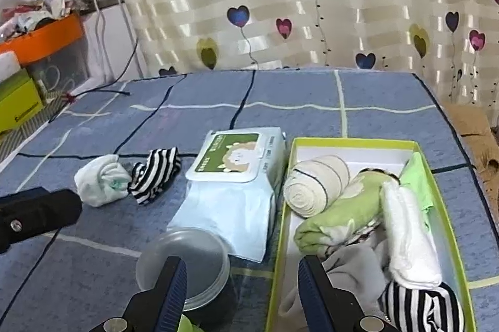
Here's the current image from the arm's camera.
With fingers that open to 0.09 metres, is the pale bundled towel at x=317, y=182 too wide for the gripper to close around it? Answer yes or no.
no
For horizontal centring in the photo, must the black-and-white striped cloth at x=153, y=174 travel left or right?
right
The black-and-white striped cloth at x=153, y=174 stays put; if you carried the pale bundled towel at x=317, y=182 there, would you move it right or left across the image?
left
